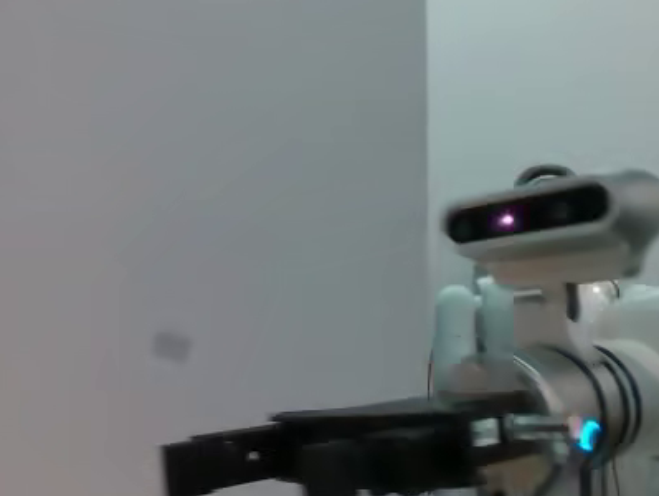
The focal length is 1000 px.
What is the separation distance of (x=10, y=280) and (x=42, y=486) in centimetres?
17.1

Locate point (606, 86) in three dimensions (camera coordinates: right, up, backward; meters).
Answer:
(0.750, 0.437, -2.780)

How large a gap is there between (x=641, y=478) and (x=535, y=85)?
1076 mm

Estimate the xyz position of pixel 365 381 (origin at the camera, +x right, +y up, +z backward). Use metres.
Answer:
(0.028, -0.104, -0.787)

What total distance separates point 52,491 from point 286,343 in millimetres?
225

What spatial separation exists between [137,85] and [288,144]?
138 millimetres

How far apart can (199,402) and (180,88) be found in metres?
0.26

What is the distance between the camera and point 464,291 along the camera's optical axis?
2397mm

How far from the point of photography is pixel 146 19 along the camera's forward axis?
33.07 inches

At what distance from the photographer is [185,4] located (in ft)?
2.75

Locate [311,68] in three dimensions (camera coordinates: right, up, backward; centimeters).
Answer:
(-1.5, 14.6, -81.8)

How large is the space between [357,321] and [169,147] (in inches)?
8.32

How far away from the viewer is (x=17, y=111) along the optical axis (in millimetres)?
845

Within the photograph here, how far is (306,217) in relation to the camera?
2.643ft

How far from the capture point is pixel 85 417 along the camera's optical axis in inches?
31.82

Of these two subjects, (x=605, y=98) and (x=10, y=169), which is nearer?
(x=10, y=169)

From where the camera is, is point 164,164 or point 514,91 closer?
point 164,164

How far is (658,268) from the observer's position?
275.0cm

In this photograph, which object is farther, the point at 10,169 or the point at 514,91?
the point at 514,91

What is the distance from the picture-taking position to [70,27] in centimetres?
84.8

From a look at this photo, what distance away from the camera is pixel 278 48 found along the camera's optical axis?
0.82 metres
